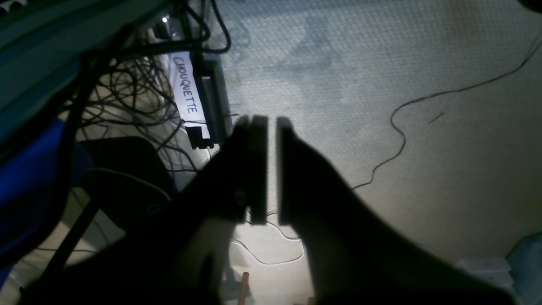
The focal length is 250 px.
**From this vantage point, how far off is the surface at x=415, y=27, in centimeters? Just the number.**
54.4

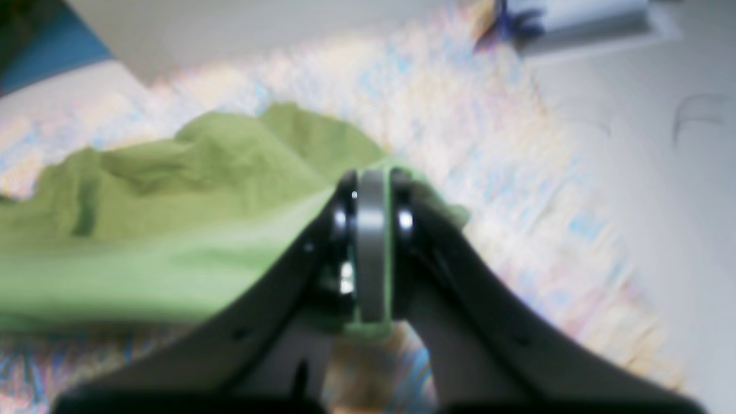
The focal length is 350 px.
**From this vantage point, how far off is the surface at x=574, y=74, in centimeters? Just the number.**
41.4

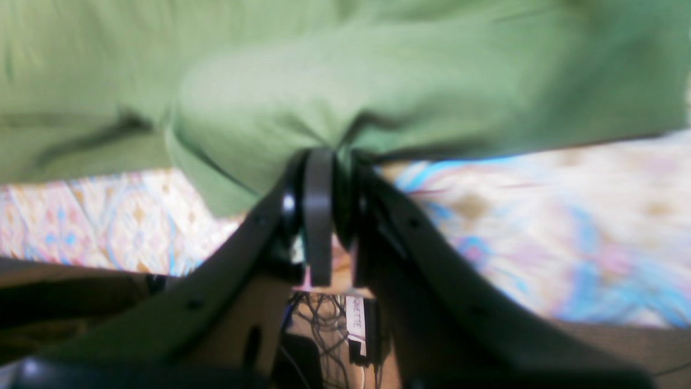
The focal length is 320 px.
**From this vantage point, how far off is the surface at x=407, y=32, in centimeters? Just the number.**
13.4

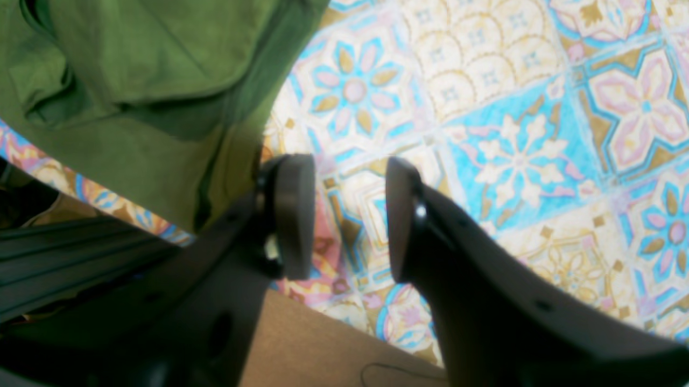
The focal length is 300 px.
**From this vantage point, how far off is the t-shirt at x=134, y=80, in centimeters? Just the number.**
19.8

